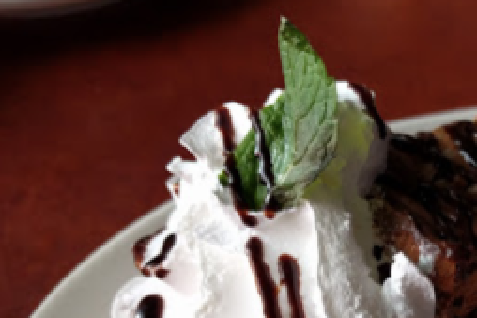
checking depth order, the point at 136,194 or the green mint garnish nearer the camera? the green mint garnish
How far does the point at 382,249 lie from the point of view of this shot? around 11.7 in
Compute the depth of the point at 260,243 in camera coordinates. around 11.2 in
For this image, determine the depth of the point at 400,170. around 12.1 in
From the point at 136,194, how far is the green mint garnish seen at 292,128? around 5.4 in
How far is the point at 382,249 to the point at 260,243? around 1.0 in
